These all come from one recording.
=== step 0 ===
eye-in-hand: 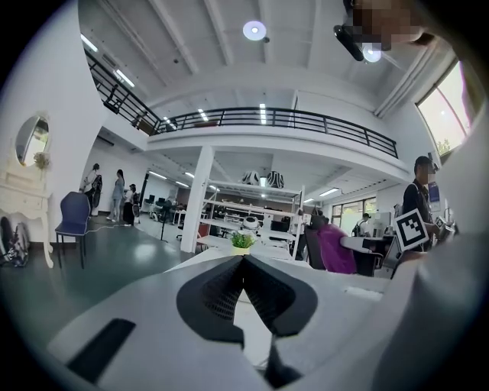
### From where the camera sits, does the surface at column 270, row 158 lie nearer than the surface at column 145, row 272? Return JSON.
{"answer": false}

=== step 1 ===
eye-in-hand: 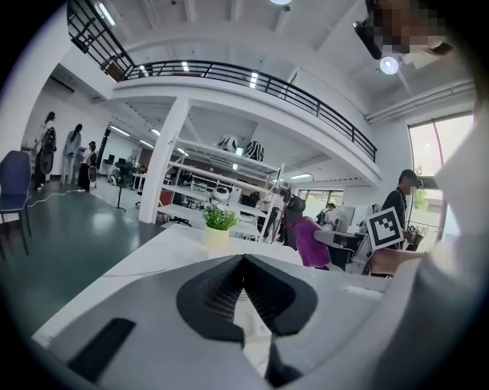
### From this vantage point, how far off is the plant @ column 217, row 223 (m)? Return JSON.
{"answer_m": 0.46}

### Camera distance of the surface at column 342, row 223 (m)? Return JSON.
{"answer_m": 2.70}

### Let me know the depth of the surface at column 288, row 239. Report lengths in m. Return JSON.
{"answer_m": 1.03}

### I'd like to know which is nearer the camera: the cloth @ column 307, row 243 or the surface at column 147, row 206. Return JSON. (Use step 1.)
{"answer": "cloth @ column 307, row 243"}

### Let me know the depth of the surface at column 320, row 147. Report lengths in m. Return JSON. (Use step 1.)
{"answer_m": 1.94}

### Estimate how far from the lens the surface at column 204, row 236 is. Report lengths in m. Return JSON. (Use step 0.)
{"answer_m": 2.65}

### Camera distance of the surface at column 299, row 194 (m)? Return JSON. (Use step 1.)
{"answer_m": 4.68}

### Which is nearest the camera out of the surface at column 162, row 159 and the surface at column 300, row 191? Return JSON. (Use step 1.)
{"answer": "surface at column 162, row 159"}

